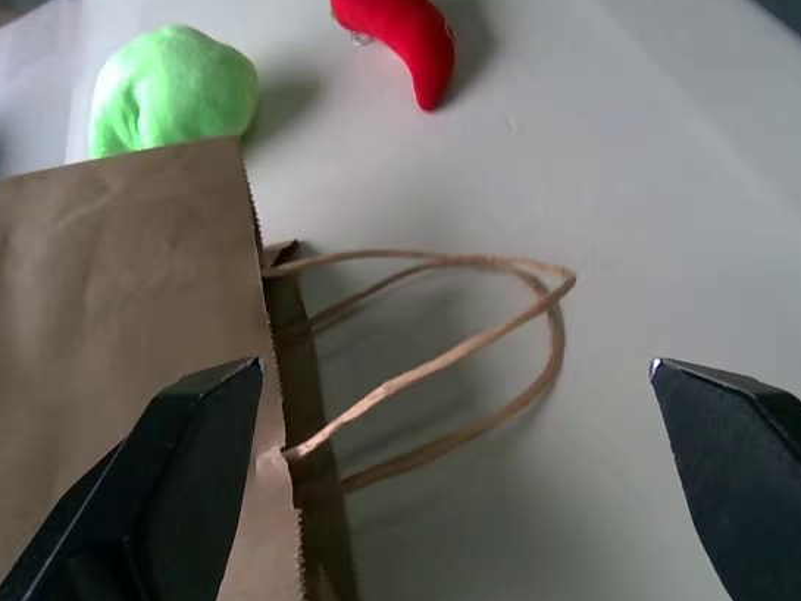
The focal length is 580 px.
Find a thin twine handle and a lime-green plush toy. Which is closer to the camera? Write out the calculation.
Thin twine handle: at (491, 262), depth ≈ 22.1 cm
Lime-green plush toy: at (178, 85), depth ≈ 28.9 cm
Compare the depths: 22.1 < 28.9
Answer: thin twine handle
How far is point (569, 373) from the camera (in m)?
0.192
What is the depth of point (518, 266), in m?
0.217
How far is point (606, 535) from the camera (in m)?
0.167
